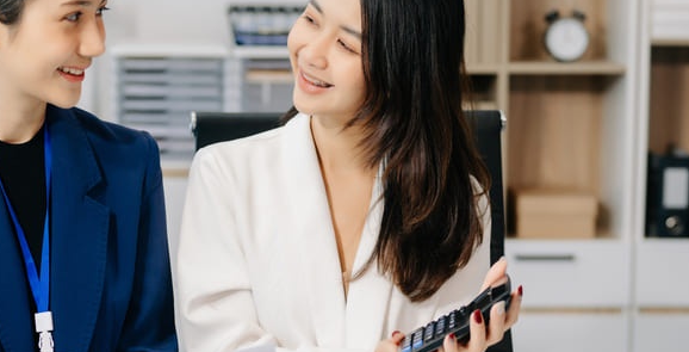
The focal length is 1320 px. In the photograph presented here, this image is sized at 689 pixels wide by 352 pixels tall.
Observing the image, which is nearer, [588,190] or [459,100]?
[459,100]

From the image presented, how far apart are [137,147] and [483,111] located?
0.60 m

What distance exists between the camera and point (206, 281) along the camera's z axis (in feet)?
6.07

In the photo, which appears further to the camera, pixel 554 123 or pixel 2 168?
pixel 554 123

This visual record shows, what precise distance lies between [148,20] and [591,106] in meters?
1.28

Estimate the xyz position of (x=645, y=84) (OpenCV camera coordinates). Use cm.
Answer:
(78, -24, 350)

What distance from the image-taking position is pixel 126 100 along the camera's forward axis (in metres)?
3.40

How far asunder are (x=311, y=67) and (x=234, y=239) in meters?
0.27

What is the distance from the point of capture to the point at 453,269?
1.89 metres

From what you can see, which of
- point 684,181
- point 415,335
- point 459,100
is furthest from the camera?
point 684,181

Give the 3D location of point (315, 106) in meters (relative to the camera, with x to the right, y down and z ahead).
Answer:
(-0.04, -0.10, 1.85)

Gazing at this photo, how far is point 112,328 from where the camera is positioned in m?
1.80

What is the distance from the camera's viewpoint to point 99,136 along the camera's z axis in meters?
1.85

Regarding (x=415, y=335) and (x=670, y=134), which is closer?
(x=415, y=335)

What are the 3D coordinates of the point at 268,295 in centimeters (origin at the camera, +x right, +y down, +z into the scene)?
(-11, 17, 186)

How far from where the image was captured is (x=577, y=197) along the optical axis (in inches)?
140

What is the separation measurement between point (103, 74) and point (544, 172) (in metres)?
1.28

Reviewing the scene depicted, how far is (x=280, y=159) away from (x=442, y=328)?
1.67 ft

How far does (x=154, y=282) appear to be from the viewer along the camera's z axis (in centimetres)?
184

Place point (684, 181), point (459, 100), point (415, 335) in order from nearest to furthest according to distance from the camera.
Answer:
point (415, 335), point (459, 100), point (684, 181)

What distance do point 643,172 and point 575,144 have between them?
34 centimetres

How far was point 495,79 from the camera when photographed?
3.62 metres

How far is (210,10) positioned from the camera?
3.67 metres
